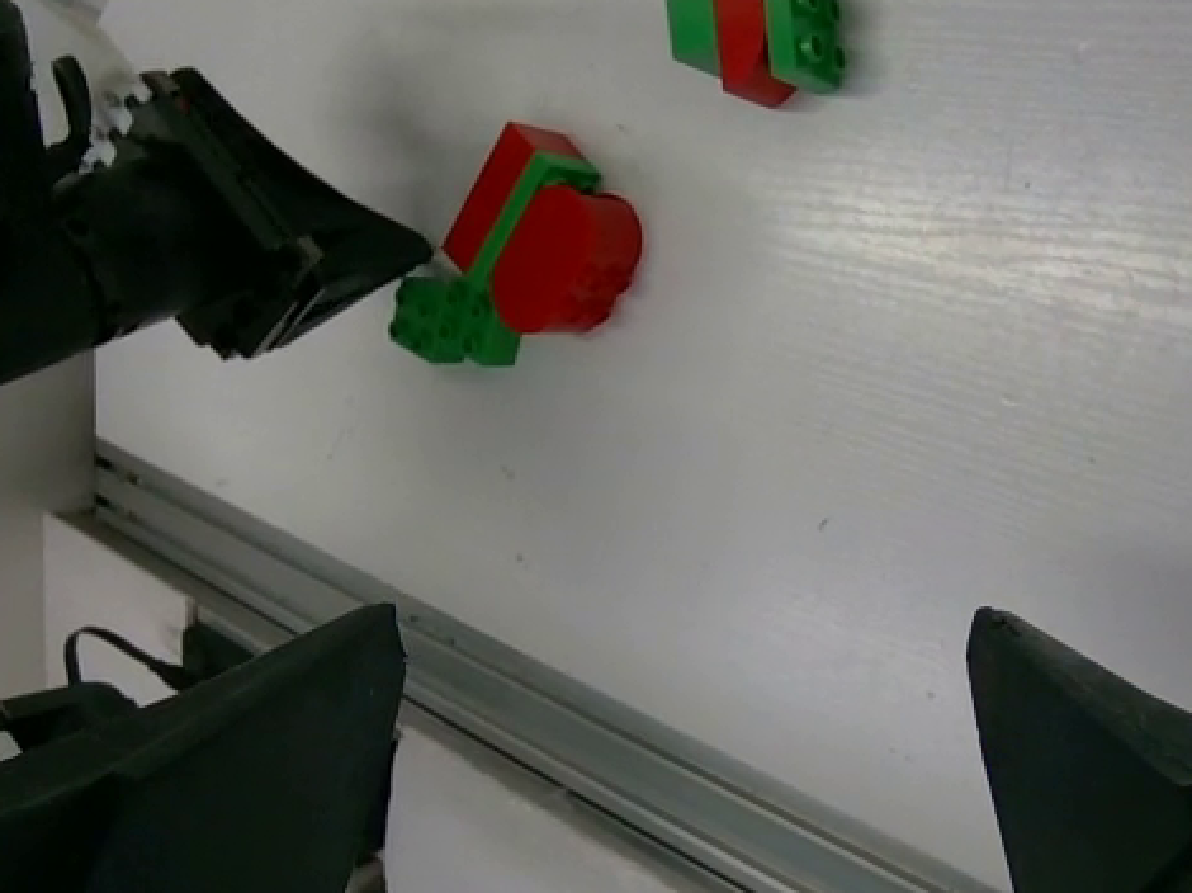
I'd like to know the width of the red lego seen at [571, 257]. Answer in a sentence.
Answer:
That'd be about 5.0 cm.
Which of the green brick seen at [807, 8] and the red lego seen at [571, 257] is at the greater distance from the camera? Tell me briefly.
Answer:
Looks like the red lego.
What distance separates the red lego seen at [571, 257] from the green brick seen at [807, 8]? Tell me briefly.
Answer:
Close to 12.5 cm.
